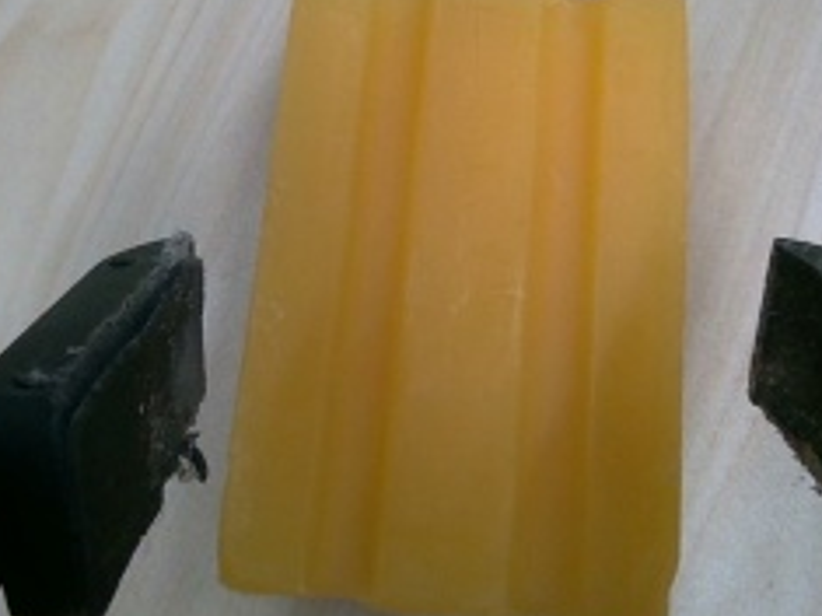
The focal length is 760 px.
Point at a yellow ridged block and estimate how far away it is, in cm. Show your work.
Position in the image: (466, 292)
Edge pixels: (257, 278), (682, 317)
Size in the image = √((682 - 257)² + (317 - 278)²) = 427 px
Real size ≈ 6.8 cm
Depth = focal length × real size / size in the image = 760 × 6.8 / 427 = 12.1 cm
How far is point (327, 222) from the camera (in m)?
0.125
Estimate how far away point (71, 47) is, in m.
0.172
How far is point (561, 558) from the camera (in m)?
0.114
